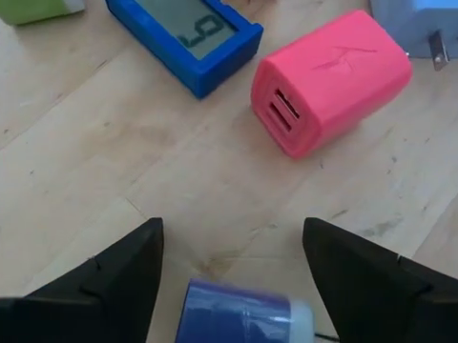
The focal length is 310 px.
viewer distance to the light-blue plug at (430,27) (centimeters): 12
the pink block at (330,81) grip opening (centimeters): 3
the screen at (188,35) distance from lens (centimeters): 12
